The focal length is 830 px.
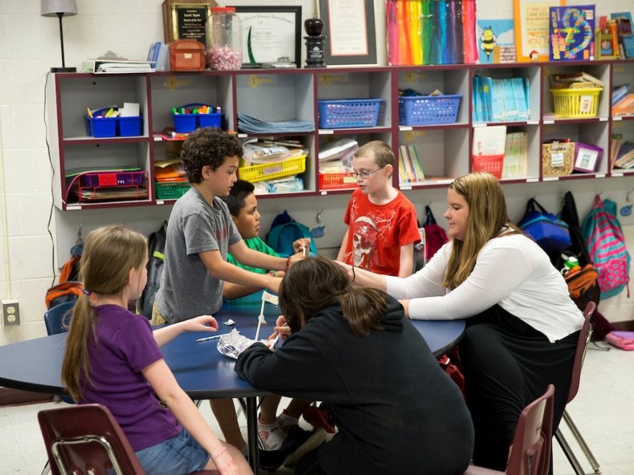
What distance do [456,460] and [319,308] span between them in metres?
0.57

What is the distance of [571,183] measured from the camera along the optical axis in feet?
17.8

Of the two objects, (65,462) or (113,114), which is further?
(113,114)

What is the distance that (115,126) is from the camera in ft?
14.3

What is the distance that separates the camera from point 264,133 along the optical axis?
4531mm

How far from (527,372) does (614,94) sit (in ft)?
9.80

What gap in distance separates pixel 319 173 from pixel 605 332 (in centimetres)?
226

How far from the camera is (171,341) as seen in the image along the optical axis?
2.89m

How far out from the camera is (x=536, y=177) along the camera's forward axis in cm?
505

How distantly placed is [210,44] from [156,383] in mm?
2642

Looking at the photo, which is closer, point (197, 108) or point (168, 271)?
point (168, 271)

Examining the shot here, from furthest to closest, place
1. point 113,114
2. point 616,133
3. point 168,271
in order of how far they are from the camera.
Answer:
point 616,133
point 113,114
point 168,271

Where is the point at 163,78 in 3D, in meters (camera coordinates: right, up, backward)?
(-0.84, 0.88, -4.59)

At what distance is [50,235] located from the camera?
14.8ft

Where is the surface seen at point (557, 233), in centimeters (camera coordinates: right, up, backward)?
(151, 3, -522)

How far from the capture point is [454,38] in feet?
16.1

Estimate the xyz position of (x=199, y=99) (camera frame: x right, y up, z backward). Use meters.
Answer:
(-0.66, 0.78, -4.70)

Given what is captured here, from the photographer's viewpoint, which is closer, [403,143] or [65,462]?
[65,462]

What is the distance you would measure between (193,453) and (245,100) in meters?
2.78

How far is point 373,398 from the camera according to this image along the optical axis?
87.8 inches

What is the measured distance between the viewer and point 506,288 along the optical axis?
294 cm

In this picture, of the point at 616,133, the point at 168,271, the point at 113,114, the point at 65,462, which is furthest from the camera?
the point at 616,133

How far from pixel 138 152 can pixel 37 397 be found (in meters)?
1.46
